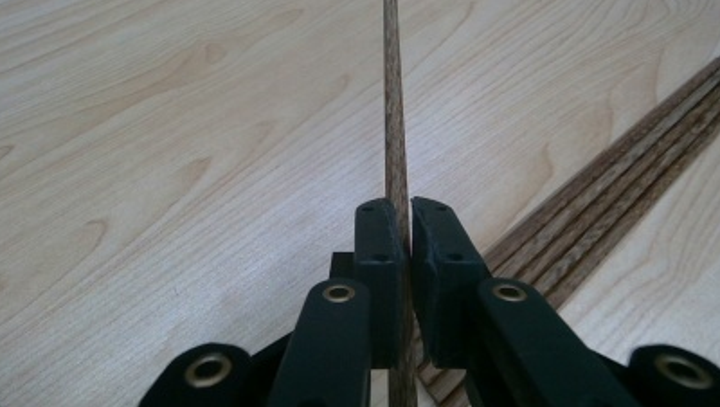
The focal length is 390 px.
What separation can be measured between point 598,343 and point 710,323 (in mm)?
49

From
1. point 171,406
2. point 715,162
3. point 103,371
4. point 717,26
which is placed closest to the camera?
point 171,406

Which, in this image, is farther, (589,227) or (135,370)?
(589,227)

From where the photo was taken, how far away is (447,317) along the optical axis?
77 mm

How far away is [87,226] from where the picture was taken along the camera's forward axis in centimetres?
16.6

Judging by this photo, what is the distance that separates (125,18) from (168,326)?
0.180 metres

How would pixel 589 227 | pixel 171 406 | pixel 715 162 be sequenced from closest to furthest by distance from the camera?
pixel 171 406 → pixel 589 227 → pixel 715 162

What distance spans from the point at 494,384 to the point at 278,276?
0.360 ft

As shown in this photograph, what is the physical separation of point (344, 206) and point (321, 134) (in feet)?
0.133

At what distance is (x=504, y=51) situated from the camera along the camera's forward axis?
221mm

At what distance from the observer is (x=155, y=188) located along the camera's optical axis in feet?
0.576

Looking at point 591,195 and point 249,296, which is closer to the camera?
point 249,296

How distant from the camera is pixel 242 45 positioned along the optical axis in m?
0.216

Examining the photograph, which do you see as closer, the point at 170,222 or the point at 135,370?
the point at 135,370

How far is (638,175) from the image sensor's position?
0.592 feet

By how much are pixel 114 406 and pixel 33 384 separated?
3.1 cm

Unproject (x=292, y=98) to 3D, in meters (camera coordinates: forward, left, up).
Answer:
(0.201, 0.035, 0.054)

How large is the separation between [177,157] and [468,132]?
0.462 feet

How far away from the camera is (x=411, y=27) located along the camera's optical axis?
0.227 meters

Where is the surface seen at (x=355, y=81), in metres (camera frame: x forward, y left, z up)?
(0.207, 0.002, 0.064)

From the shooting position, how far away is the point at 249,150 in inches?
7.33

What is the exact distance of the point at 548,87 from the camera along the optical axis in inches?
8.24

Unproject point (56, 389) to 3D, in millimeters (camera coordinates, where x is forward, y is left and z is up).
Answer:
(138, 108, -67)
